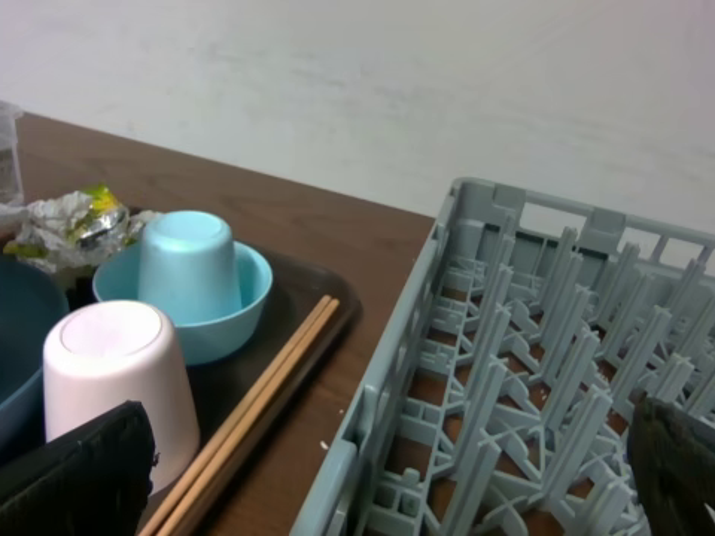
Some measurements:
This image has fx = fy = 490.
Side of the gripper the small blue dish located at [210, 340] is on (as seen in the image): left
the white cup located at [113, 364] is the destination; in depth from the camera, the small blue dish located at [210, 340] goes closer
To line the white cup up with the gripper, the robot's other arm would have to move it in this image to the right.
